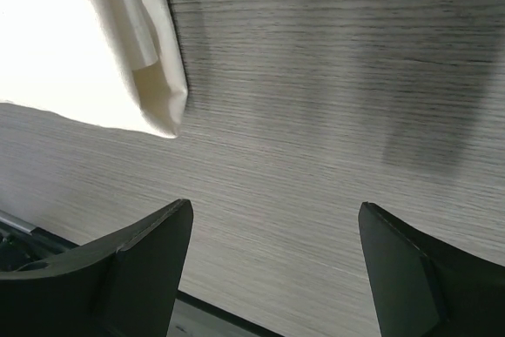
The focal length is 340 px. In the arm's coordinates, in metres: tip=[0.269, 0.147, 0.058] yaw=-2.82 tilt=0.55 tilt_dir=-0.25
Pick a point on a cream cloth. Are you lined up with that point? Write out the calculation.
Cream cloth: at (90, 55)
Where the gripper would land: (313, 158)
Error right in the image: about -0.100 m
Error up in the image: about 0.052 m
Image right, in the arm's axes = (cos(yaw), sin(yaw)) = (cos(-2.82), sin(-2.82)) = (-0.949, -0.316)
Image up, in the arm's axes = (-sin(yaw), cos(yaw)) = (0.316, -0.949)
Move = error right * image right + error up * image up = -0.100 * (-0.949, -0.316) + 0.052 * (0.316, -0.949) = (0.111, -0.018) m
Target = tip + move = (0.269, 0.147) + (0.111, -0.018) = (0.380, 0.129) m
Distance to move = sqrt(0.111^2 + (-0.018)^2) = 0.112 m
Lined up (within 0.02 m)? 0.112 >= 0.02, so no
